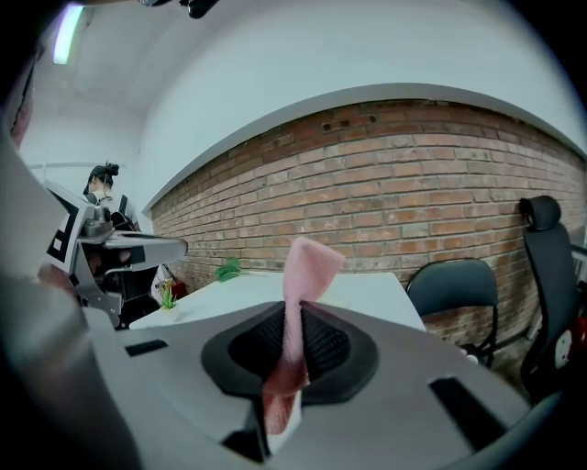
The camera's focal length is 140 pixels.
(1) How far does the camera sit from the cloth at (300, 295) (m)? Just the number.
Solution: 0.104
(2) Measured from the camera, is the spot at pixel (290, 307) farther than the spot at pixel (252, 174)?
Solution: No
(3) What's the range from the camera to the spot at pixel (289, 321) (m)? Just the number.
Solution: 0.090
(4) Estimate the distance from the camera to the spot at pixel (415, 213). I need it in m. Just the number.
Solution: 0.417
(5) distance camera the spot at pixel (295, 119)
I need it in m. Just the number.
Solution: 0.537
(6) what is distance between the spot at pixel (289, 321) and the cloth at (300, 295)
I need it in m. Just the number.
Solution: 0.022
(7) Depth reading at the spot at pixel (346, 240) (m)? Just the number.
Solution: 0.535
